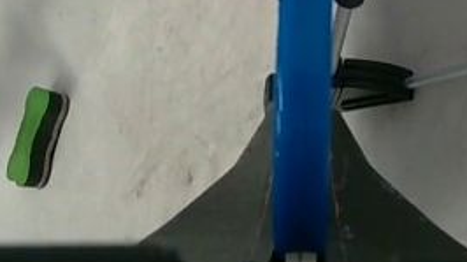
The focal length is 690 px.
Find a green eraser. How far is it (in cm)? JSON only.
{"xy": [48, 106], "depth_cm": 49.8}
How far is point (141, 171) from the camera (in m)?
0.416
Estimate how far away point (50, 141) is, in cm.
50.1
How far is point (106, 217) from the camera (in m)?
0.431
